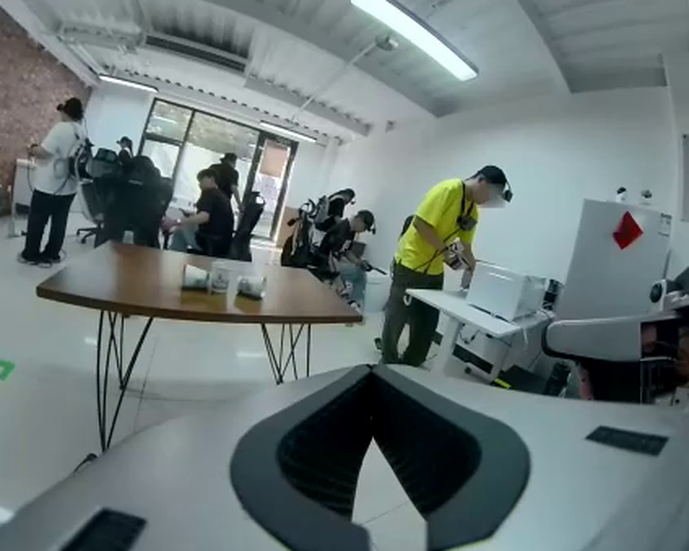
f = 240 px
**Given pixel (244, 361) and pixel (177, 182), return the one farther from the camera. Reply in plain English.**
It's pixel (177, 182).

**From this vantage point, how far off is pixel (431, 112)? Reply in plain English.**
Pixel (431, 112) sits about 2.73 meters away.

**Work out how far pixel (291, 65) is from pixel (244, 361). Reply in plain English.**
Approximately 3.69 meters.

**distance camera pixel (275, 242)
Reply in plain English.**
Close to 6.03 meters.

